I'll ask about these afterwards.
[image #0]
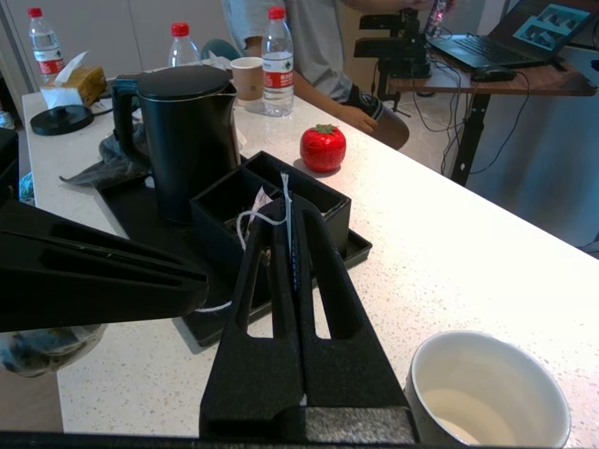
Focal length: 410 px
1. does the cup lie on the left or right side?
Right
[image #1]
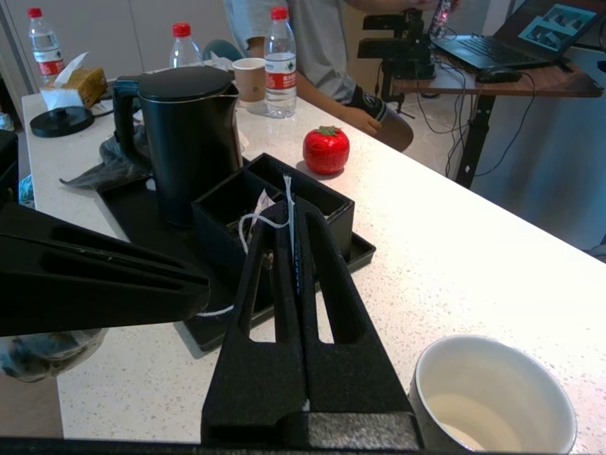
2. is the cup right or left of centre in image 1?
Right
